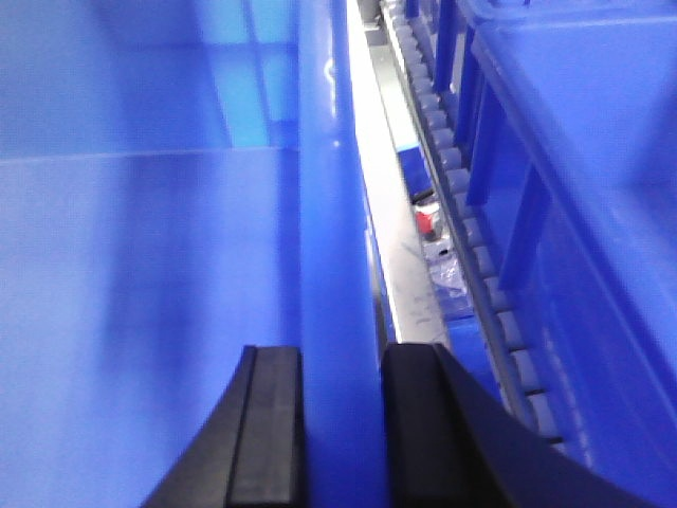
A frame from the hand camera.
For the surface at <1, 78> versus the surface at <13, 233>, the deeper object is the surface at <13, 233>.
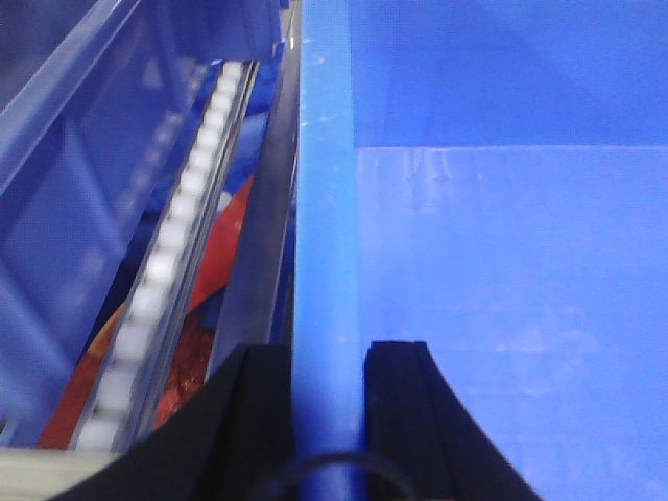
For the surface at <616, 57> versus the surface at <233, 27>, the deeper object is the surface at <233, 27>.
